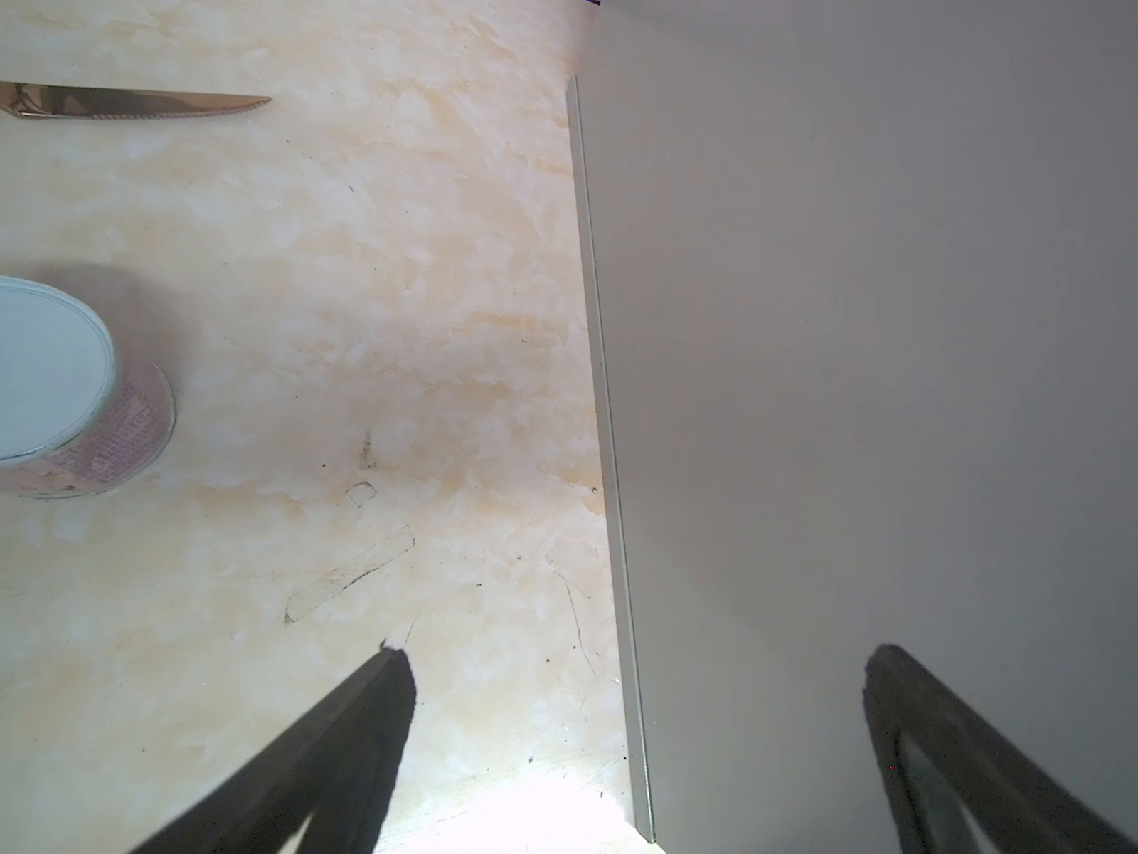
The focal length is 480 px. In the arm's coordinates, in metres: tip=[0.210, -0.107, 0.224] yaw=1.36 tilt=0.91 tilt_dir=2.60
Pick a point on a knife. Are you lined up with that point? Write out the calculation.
Knife: pixel (106, 104)
Where the gripper would land if lowered straight down: (483, 636)
Gap right in the image ≈ -0.243 m
Gap up in the image ≈ 0.270 m
Image right, in the arm's axes = (cos(yaw), sin(yaw)) = (cos(1.36), sin(1.36)) = (0.209, 0.978)
Image up, in the arm's axes = (-sin(yaw), cos(yaw)) = (-0.978, 0.209)
Move = gap right × image right + gap up × image up = -0.243 × (0.209, 0.978) + 0.270 × (-0.978, 0.209) = (-0.315, -0.181) m
Target = tip + move = (0.210, -0.107) + (-0.315, -0.181) = (-0.105, -0.288) m
Length of the move = √((-0.315)² + (-0.181)²) = 0.363 m
Lined up (within 0.02 m)? 0.363 ≥ 0.02, so no
